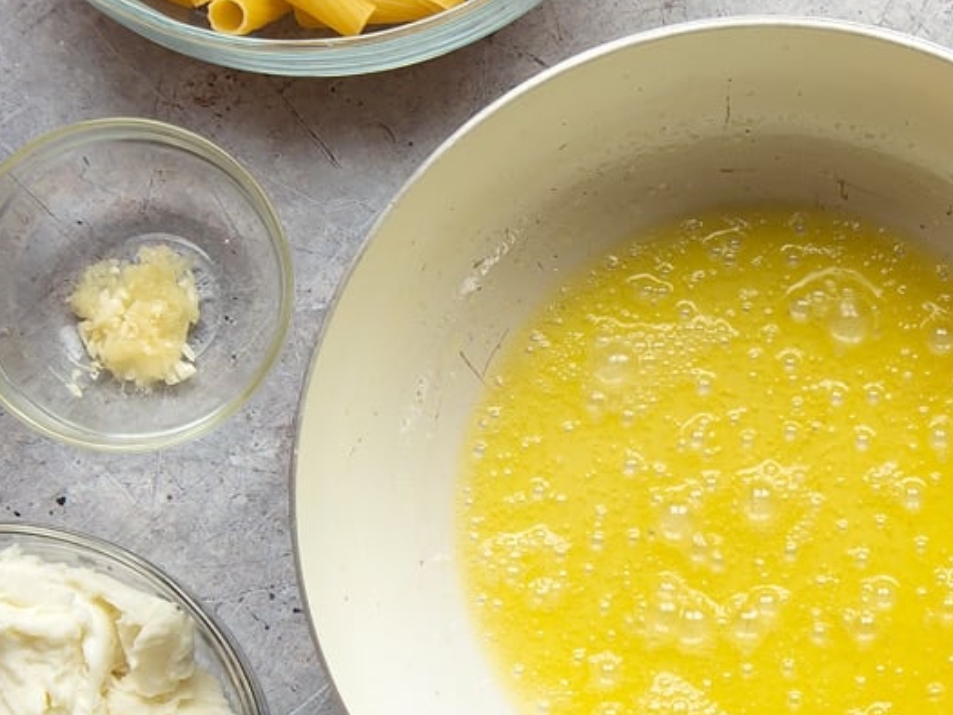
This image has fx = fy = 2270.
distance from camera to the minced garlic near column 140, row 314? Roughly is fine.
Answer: about 608 mm
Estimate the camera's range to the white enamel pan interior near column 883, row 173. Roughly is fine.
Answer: about 591 mm
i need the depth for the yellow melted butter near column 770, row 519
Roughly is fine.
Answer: about 592 mm
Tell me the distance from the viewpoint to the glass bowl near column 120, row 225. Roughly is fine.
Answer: about 616 mm
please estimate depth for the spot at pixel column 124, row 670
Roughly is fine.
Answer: about 572 mm
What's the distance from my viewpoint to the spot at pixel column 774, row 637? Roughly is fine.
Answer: about 593 mm
